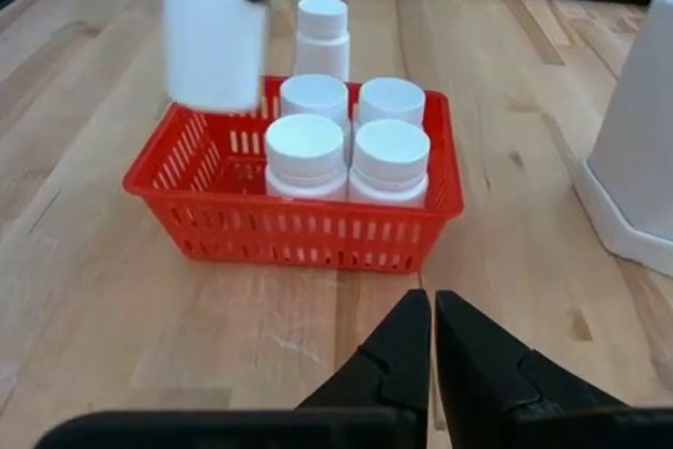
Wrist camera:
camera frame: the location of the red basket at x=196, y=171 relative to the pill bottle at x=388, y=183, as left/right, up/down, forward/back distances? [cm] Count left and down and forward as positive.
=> 11, -1, 5
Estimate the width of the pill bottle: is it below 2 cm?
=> Nope.
